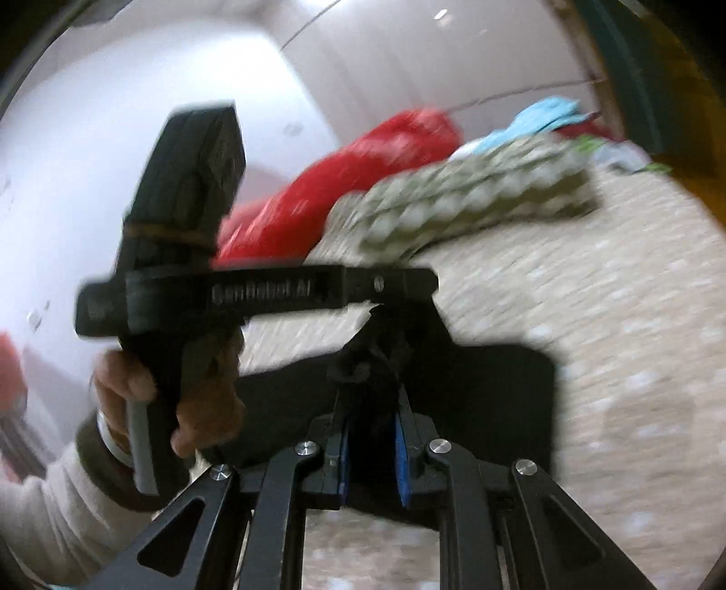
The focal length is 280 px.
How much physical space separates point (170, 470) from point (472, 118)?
226.7 cm

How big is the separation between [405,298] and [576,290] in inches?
8.04

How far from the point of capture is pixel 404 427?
0.091 metres

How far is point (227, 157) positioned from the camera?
100 millimetres

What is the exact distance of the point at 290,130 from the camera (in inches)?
71.20

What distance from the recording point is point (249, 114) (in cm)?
153.7

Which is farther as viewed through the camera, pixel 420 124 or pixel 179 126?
pixel 420 124

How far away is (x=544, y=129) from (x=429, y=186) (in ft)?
1.923

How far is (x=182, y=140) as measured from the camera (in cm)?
7.9

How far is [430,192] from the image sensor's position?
0.380 m

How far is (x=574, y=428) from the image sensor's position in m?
0.137

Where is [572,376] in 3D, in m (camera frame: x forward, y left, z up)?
(0.165, -0.156, -0.041)

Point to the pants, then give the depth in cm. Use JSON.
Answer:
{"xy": [499, 386], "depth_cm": 19.3}

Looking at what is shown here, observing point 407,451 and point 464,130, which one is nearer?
point 407,451

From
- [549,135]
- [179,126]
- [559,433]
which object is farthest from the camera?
[549,135]

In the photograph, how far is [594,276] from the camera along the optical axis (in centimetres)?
21.3

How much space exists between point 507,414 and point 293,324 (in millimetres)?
389

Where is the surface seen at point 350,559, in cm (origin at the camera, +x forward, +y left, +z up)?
(14.4, 1.0, -16.7)
